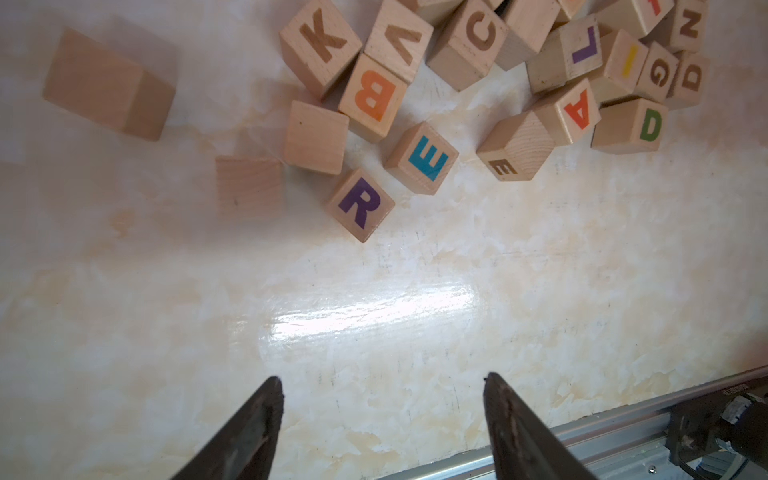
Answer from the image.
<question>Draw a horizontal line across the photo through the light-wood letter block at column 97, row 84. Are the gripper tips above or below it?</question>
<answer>In the photo, the gripper tips are below the light-wood letter block at column 97, row 84.</answer>
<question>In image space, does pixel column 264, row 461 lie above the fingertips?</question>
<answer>No.</answer>
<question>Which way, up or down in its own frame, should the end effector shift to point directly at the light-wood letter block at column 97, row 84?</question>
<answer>It's up in the gripper's frame.</answer>
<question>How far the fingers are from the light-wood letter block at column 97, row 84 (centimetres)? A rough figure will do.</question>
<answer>The gap is 17 cm.</answer>
